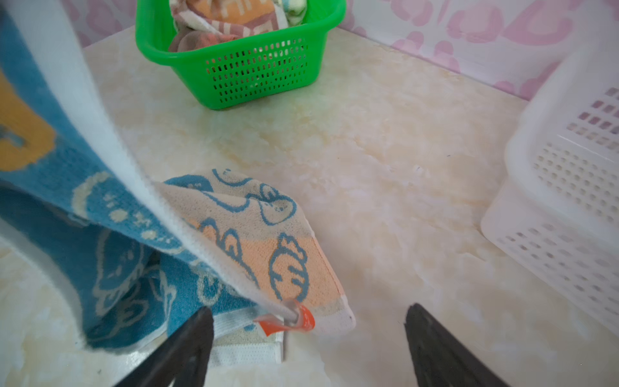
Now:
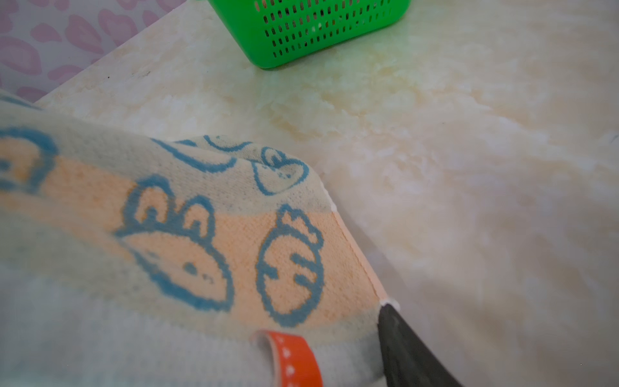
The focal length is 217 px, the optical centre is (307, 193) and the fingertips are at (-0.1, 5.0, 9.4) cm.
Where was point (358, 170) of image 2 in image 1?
[286, 189]
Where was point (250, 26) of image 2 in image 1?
[201, 81]
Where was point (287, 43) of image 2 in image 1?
[231, 93]
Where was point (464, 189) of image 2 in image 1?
[348, 199]
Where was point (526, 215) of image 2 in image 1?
[377, 212]
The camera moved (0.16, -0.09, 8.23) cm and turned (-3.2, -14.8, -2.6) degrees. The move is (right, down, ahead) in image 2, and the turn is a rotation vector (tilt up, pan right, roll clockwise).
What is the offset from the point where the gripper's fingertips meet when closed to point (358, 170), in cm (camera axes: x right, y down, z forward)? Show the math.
In image 1: (286, 189)
Lens distortion: small
Corrected for the turn = (286, 189) rotated by (3.2, 14.8, 2.6) degrees = (343, 177)
Disparity in x = 343 − 358 = -15 px
Pixels from centre = 343 − 307 = 36 px
Depth = (focal length × move right − pixels from centre × move ahead) ÷ disparity = (217 × 0.16 − 36 × 8.23) ÷ (-15) = (34.72 − 296.28) ÷ (-15) = -261.56 ÷ (-15) = 17.4 cm
Right of the camera ≈ 4.0 cm
Down from the camera ≈ -1.7 cm
Offset = (right, down, depth) − fingertips = (4.0, -1.7, 17.4) − (-0.1, 5.0, 9.4) = (4.1, -6.7, 8.0) cm
Would the fingertips close on that exact spot? no
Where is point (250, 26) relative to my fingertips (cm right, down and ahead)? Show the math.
In image 1: (201, 81)
Lens distortion: small
Corrected for the turn = (201, 81) rotated by (3.2, 14.8, 2.6) degrees = (267, 72)
Disparity in y = 72 − 26 = 46 px
Pixels from centre = 72 − 193 = -121 px
Depth = (focal length × move down − pixels from centre × move ahead) ÷ disparity = (217 × (-0.09) − (-121) × 8.23) ÷ 46 = (-19.53 − (-995.83)) ÷ 46 = 976.3 ÷ 46 = 21.2 cm
Right of the camera ≈ -5.6 cm
Down from the camera ≈ -15.3 cm
Offset = (right, down, depth) − fingertips = (-5.6, -15.3, 21.2) − (-0.1, 5.0, 9.4) = (-5.5, -20.3, 11.8) cm
Would the fingertips close on that exact spot? no
